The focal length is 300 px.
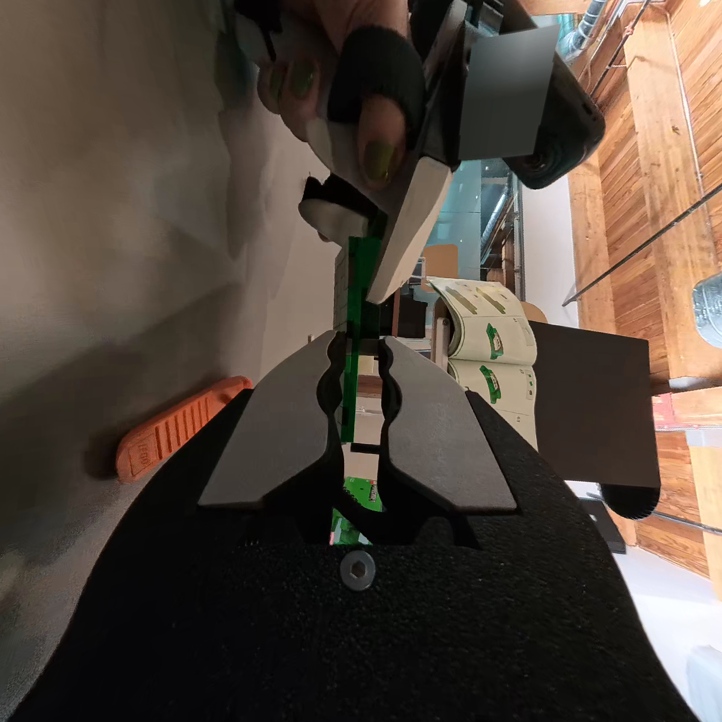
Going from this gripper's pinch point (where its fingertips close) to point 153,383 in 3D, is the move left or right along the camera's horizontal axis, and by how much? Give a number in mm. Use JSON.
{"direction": "left", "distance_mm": 74}

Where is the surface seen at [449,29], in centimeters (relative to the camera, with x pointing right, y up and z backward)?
(3.8, 14.1, -12.9)

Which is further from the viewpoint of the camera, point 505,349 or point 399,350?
point 505,349

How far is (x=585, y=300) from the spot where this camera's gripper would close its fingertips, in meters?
4.833

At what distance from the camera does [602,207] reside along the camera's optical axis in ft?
13.625

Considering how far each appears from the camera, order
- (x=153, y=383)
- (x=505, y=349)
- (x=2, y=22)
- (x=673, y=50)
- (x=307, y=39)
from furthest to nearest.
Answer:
(x=673, y=50) > (x=505, y=349) > (x=307, y=39) > (x=153, y=383) > (x=2, y=22)

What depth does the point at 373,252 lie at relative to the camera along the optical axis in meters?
0.138

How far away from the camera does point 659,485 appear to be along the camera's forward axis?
567 mm

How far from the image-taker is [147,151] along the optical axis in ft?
0.324

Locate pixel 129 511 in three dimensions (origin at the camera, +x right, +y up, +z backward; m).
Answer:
(-0.047, -0.030, -0.061)

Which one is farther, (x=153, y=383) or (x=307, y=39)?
(x=307, y=39)

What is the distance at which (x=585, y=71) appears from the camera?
161.80 inches

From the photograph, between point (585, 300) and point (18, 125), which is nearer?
point (18, 125)

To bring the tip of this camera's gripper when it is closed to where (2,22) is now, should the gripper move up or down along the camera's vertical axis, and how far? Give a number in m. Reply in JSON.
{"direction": "up", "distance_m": 0.060}

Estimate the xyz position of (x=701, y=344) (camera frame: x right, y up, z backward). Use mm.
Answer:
(2796, 137, -2487)

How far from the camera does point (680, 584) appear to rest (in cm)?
239.4

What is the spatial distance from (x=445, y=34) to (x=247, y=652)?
20.6 cm

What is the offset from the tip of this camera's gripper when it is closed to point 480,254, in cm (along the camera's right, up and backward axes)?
(174.6, 153.9, -427.4)

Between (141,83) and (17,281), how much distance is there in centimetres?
7.4

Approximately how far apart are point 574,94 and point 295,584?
236mm

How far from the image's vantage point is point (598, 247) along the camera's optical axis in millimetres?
4033

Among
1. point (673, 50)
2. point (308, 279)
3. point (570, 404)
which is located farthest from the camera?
point (673, 50)

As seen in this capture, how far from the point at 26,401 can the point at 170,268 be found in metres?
0.060

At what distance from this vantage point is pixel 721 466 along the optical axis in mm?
2292

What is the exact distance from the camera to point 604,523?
3125 mm

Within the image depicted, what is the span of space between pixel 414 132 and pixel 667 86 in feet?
16.776

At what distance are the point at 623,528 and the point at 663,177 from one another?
11.739 ft
